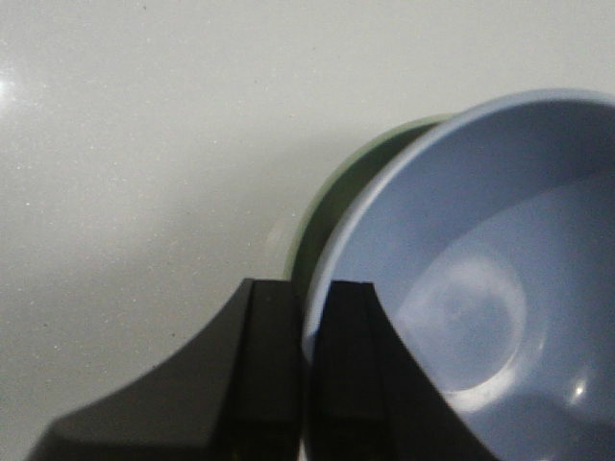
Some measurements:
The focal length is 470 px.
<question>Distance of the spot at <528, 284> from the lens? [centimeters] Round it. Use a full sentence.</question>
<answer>The camera sees the spot at <528, 284> at a depth of 16 cm.</answer>
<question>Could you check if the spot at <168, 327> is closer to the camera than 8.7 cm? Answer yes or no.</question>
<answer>No</answer>
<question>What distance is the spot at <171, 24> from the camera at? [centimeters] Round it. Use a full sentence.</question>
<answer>In camera coordinates, the spot at <171, 24> has a depth of 21 cm.</answer>
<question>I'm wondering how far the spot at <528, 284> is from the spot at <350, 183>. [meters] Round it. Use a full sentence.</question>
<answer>A straight line from the spot at <350, 183> to the spot at <528, 284> would be 0.08 m long.</answer>
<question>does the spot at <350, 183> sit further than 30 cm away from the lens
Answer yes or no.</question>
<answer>No</answer>
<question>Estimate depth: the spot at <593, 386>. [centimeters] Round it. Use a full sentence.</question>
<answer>From the viewpoint of this photo, the spot at <593, 386> is 16 cm away.</answer>
